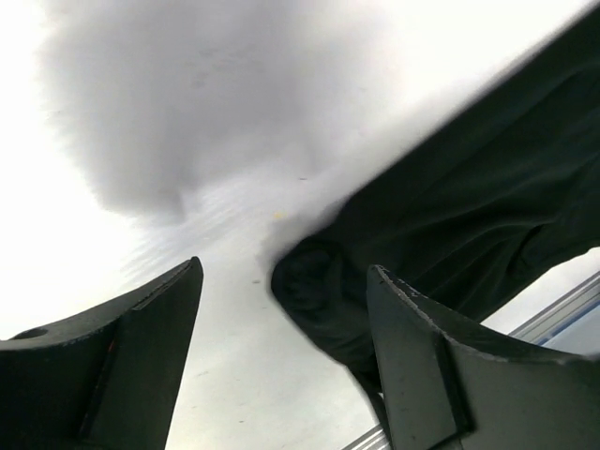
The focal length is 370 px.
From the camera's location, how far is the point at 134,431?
0.300 feet

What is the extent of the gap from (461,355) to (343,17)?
0.435 feet

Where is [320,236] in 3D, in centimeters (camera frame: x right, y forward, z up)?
(1.2, 20.1, -0.5)

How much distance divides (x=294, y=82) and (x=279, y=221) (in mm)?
68

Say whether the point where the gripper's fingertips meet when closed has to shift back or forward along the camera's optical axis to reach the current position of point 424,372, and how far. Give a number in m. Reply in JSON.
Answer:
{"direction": "back", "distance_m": 0.067}

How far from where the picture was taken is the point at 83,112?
0.415 feet

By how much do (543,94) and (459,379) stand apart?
0.673ft

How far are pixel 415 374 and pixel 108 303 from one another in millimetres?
81

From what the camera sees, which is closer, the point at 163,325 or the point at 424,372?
the point at 424,372

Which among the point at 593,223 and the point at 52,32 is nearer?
the point at 52,32

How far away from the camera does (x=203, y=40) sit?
0.129 metres

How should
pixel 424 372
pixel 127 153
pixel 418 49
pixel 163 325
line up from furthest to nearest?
pixel 418 49, pixel 127 153, pixel 163 325, pixel 424 372

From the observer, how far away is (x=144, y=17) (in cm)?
11.8

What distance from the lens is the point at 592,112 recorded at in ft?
0.720

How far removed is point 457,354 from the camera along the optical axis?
0.066 m

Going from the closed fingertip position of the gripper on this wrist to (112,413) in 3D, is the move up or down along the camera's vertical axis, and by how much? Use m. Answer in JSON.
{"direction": "down", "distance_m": 0.024}

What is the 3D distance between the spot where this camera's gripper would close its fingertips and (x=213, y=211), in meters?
0.046

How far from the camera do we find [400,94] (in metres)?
0.174

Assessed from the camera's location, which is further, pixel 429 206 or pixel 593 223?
pixel 593 223

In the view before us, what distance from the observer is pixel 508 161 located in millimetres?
218

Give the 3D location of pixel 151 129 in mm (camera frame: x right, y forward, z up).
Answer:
(-56, 139, 37)

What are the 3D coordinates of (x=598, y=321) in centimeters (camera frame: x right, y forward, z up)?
(38.6, 46.7, -12.1)

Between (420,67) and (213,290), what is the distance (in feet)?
0.496

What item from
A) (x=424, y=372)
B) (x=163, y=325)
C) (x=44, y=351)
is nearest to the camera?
(x=44, y=351)

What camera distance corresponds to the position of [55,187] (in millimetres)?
136

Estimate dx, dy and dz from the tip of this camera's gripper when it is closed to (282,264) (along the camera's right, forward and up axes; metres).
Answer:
(-0.003, 0.052, -0.003)
